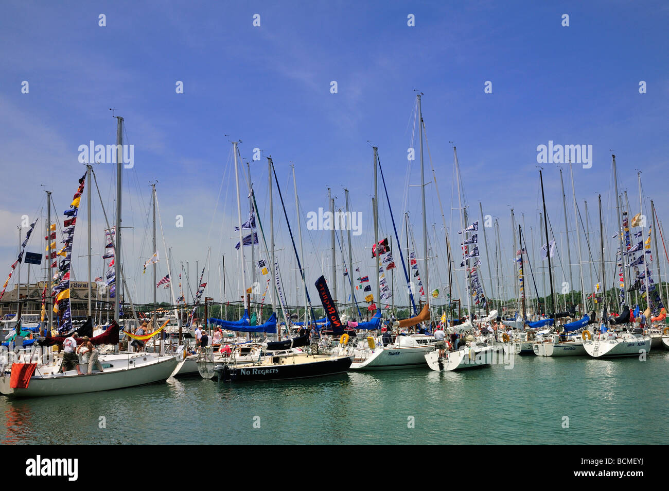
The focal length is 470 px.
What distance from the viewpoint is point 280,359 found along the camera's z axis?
30.4m

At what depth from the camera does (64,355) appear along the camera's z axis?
25969 millimetres

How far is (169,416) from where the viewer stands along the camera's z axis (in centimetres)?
2100

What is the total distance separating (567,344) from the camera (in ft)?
136

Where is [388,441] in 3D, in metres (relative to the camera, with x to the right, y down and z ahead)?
(1.94, 7.04, 17.00)

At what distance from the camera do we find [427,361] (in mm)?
33719

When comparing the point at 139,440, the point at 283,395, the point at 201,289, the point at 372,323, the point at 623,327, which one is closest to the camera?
the point at 139,440

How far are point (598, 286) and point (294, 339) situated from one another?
4749 cm

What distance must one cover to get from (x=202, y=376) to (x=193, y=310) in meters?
28.8

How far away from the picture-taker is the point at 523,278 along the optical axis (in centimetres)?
6153

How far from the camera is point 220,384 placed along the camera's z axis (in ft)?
96.0

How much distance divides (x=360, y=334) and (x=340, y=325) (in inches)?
465

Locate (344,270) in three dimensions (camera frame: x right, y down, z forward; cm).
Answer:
(125, 307, 5866)

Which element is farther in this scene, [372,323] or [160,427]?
[372,323]

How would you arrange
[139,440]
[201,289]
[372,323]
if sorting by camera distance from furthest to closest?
[201,289], [372,323], [139,440]

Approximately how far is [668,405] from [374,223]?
24621 millimetres

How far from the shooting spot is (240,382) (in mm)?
28922

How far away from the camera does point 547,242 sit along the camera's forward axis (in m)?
51.8

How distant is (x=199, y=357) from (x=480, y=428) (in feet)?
63.6

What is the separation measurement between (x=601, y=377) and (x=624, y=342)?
11.4m

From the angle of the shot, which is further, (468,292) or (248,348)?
(468,292)

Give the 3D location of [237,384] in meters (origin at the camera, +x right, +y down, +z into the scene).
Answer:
(-5.91, 8.47, 28.78)

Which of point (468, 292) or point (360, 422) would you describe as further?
point (468, 292)
